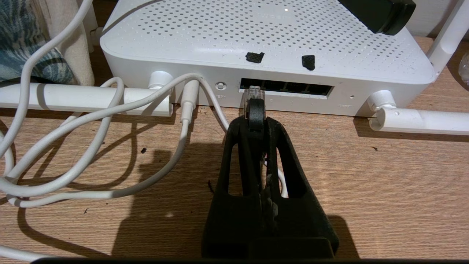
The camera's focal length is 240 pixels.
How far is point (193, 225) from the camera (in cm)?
11.5
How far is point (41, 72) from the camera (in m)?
0.122
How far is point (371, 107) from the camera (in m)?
0.147
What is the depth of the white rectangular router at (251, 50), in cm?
14.2
